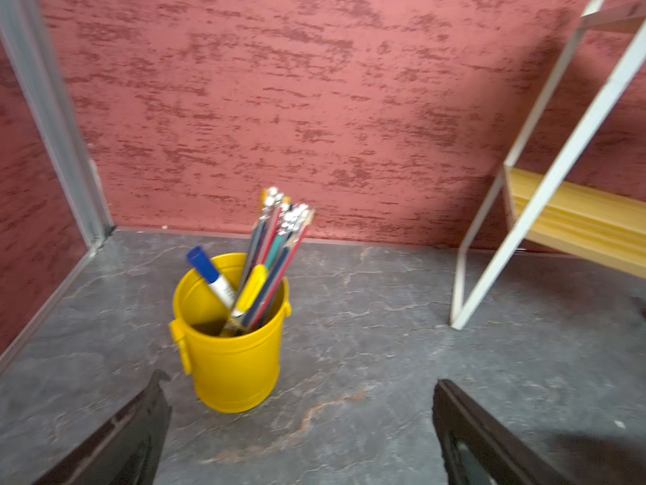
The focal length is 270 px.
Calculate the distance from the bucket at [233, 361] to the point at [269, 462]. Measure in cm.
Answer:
10.0
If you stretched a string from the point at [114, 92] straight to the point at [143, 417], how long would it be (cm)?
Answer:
43.5
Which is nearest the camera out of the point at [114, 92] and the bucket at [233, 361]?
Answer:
bucket at [233, 361]
